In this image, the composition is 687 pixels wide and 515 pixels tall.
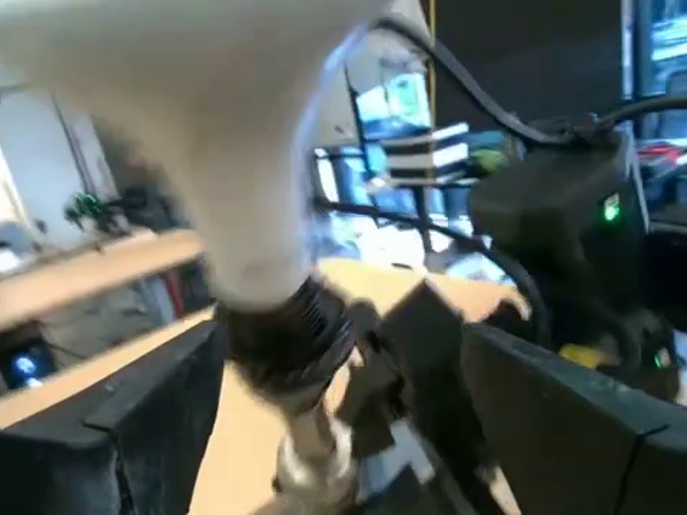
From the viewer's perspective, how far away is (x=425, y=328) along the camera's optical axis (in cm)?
20.3

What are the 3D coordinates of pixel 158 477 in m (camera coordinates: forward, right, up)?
(0.064, -0.027, -0.031)

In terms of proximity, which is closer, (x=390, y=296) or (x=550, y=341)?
(x=550, y=341)

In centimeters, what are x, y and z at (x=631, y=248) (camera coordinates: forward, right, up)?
(19.4, 11.4, 0.4)

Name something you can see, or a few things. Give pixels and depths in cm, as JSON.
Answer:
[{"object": "black socket", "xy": [285, 336], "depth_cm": 13.9}]

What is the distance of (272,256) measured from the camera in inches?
4.93

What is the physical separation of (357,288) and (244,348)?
1.102 meters

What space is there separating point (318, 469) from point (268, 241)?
0.115 m

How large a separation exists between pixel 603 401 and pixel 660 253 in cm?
17.7

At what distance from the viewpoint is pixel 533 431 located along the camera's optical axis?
8.1 cm

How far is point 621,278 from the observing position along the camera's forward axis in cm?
19.5

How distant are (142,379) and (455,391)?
14.2 centimetres

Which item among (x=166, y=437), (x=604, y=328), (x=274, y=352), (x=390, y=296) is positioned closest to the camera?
(x=166, y=437)

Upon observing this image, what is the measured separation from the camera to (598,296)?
7.76 inches

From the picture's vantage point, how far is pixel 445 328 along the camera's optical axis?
0.663 ft

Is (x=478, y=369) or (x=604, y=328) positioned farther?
(x=604, y=328)

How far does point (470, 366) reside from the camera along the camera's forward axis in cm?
10.4

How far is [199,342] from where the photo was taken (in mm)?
88
